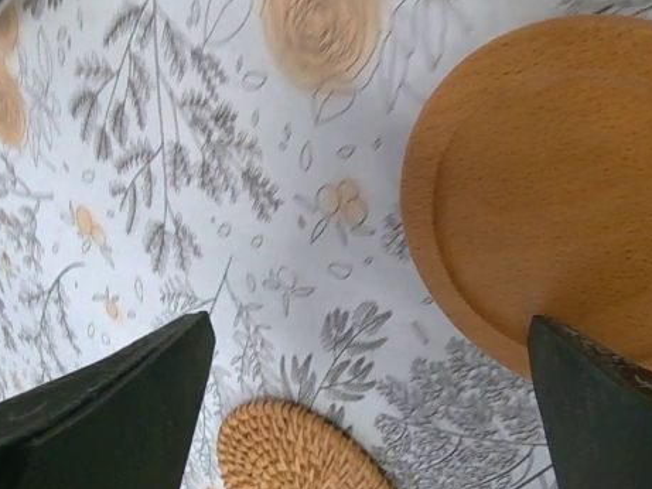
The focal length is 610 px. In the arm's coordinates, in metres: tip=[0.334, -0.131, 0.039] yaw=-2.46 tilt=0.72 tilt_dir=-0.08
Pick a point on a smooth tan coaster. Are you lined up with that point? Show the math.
Smooth tan coaster: pixel (610, 197)
Spot straight below the gripper: (428, 282)
Offset right in the image ≈ 0.047 m
Offset up in the image ≈ 0.035 m
Image right, in the arm's axes = (cos(yaw), sin(yaw)) = (cos(-2.46), sin(-2.46)) = (-0.777, -0.630)
Image up, in the arm's axes = (-sin(yaw), cos(yaw)) = (0.630, -0.777)
Move = offset right * image right + offset up * image up = 0.047 * (-0.777, -0.630) + 0.035 * (0.630, -0.777) = (-0.014, -0.057) m
Target = tip + move = (0.334, -0.131) + (-0.014, -0.057) = (0.320, -0.188) m
Length of the move = sqrt((-0.014)^2 + (-0.057)^2) = 0.059 m
Lined up (within 0.02 m)? 0.059 >= 0.02, so no
